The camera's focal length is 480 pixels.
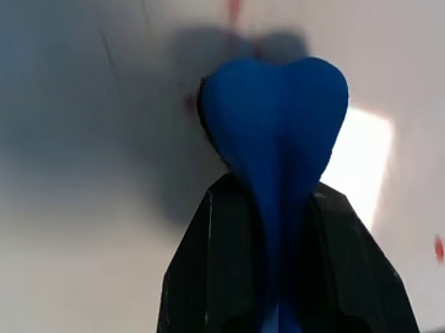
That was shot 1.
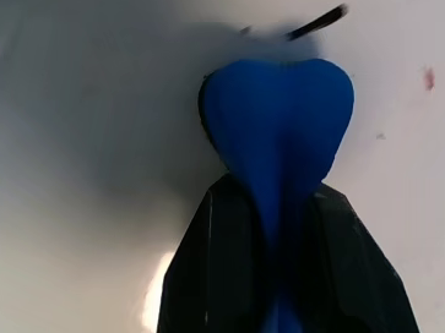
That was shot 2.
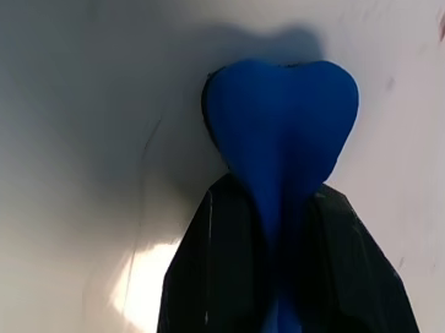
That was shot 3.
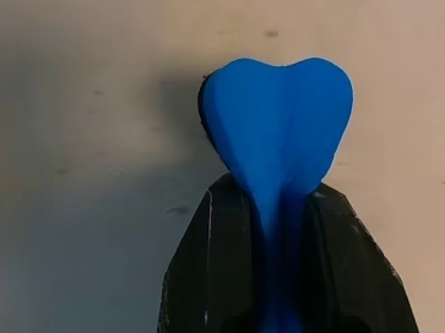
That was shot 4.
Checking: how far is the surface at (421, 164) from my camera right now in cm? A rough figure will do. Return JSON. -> {"value_cm": 14}
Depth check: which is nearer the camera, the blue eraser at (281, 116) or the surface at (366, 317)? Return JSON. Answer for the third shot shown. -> {"value": "surface at (366, 317)"}
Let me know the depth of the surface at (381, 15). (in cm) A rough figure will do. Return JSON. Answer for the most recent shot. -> {"value_cm": 14}
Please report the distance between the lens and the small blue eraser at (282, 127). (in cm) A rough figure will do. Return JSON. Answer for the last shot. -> {"value_cm": 11}
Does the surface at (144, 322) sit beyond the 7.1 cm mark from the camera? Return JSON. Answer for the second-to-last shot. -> {"value": true}
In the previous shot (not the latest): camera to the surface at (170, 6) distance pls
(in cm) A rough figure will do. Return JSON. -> {"value_cm": 11}
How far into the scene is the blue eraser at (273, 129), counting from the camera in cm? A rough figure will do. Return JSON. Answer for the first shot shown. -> {"value_cm": 11}
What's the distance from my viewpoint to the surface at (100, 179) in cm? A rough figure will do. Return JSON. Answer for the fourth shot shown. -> {"value_cm": 15}
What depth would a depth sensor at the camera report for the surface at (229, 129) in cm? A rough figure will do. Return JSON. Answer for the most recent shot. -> {"value_cm": 11}
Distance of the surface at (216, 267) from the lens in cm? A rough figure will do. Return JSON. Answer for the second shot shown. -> {"value_cm": 9}
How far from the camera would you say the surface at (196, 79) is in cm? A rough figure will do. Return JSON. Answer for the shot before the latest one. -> {"value_cm": 12}
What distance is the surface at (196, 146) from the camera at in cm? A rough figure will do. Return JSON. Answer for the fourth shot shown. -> {"value_cm": 15}
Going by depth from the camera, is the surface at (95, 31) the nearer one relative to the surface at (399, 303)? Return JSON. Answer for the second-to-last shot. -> {"value": false}
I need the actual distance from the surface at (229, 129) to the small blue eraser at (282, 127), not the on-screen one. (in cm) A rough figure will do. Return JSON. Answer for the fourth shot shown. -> {"value_cm": 1}
